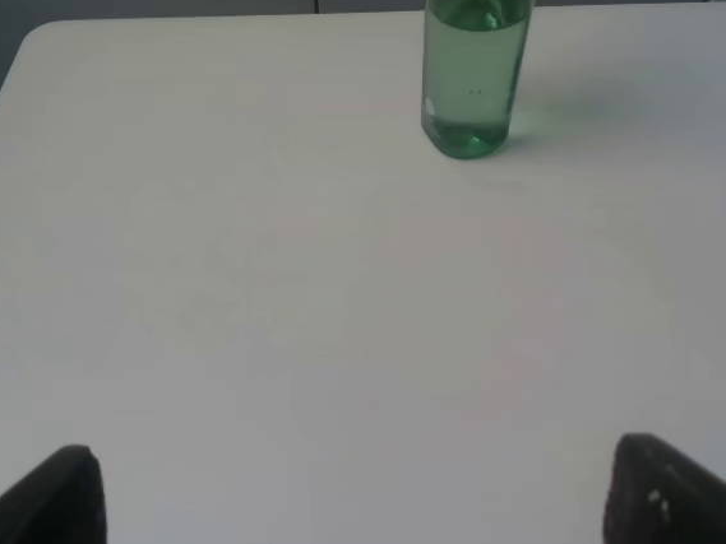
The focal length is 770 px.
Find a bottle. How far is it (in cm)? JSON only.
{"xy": [475, 64], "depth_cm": 47.6}
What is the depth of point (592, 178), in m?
0.523
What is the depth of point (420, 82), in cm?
60.1
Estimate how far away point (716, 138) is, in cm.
53.4
